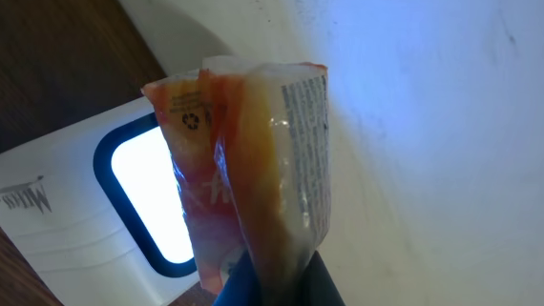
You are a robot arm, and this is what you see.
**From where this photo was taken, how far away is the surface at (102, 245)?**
0.126 metres or so.

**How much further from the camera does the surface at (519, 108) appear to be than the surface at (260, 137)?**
Around 0.073 metres deeper.

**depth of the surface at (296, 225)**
0.077 metres, roughly.

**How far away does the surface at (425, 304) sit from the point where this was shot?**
Roughly 0.260 metres from the viewpoint.

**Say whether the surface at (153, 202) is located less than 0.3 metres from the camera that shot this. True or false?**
true

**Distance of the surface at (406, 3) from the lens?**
The camera is 0.141 metres from the surface at (406, 3).

